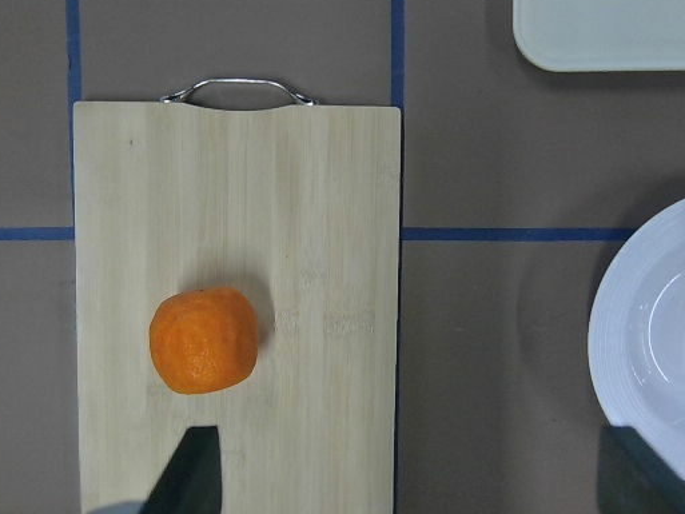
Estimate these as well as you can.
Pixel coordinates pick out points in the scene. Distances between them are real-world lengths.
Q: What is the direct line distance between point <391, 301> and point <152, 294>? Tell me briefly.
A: The distance from point <391, 301> to point <152, 294> is 17.1 centimeters.
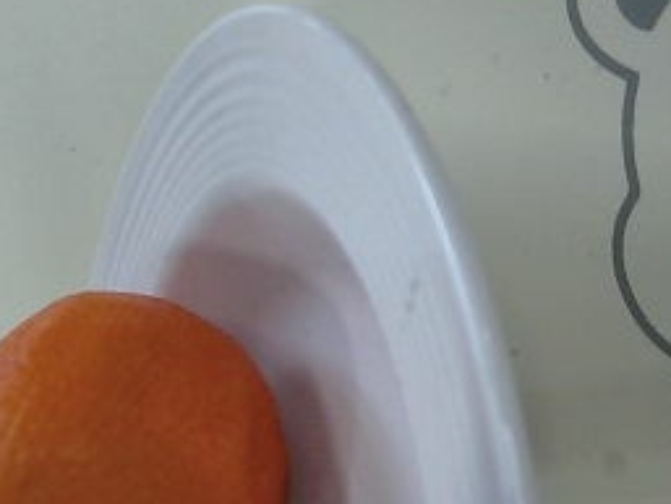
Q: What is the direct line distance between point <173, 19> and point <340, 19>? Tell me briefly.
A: The distance from point <173, 19> to point <340, 19> is 4.7 centimeters.
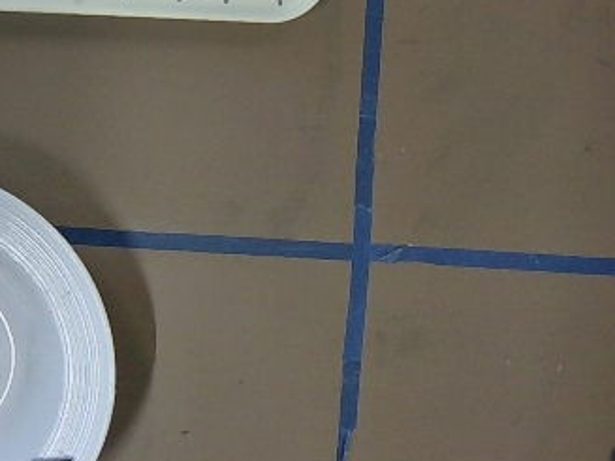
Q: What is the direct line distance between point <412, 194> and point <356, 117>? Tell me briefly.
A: The distance from point <412, 194> to point <356, 117> is 5.5 centimeters.
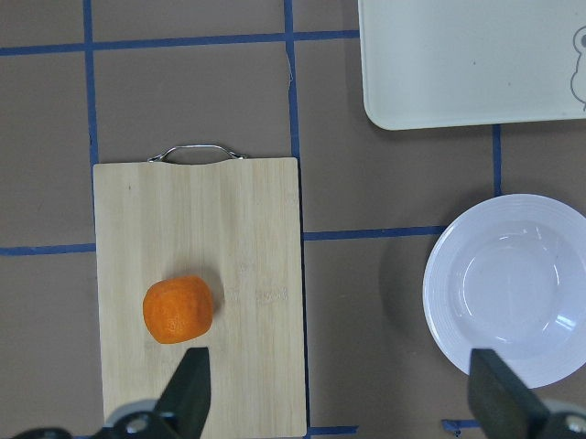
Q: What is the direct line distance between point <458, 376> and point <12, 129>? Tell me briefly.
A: The distance from point <458, 376> to point <12, 129> is 62.6 centimeters.
